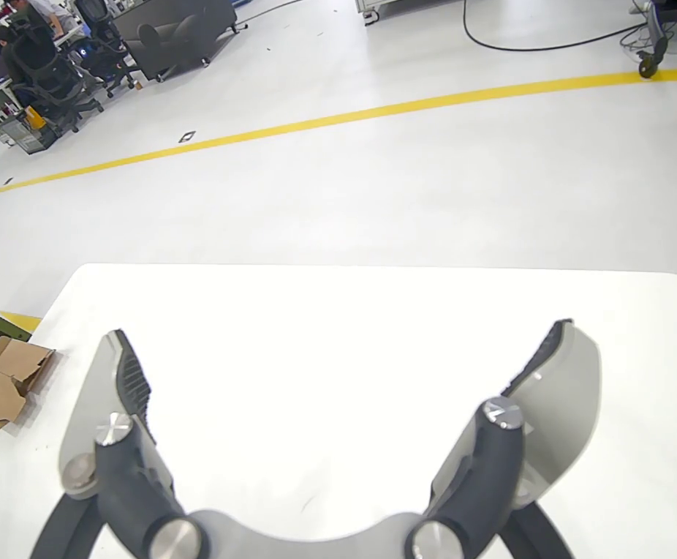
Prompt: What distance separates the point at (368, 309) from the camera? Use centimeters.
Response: 44.2 cm

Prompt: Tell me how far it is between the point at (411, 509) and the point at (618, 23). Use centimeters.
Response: 250.0 cm

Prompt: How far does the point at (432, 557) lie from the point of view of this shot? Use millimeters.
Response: 53 mm

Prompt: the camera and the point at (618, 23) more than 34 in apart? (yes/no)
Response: yes

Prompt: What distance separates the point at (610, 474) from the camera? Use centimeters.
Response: 27.3 cm

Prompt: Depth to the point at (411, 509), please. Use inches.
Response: 11.8 in

